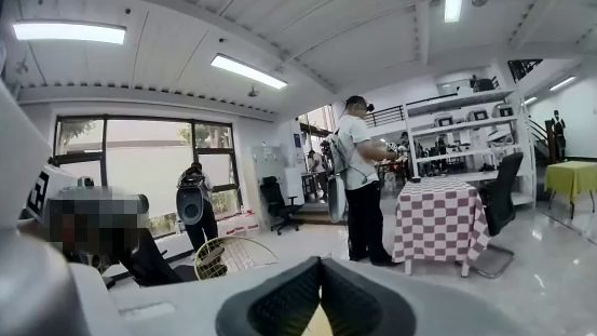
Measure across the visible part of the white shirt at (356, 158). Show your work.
Actual span ≈ 67.9 cm
Edges: (348, 115), (362, 186)
Span in pixels = sqrt((362 - 348)^2 + (186 - 115)^2) = 72 px
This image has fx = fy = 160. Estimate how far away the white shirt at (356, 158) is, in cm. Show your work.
Distance = focal length * actual span / span in pixels = 160 * 67.9 / 72 = 150.9 cm
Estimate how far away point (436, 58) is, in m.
2.38
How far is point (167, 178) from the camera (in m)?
2.72
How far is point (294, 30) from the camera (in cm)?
173.0
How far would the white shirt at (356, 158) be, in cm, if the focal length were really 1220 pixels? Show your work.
Distance = focal length * actual span / span in pixels = 1220 * 67.9 / 72 = 1150.5 cm
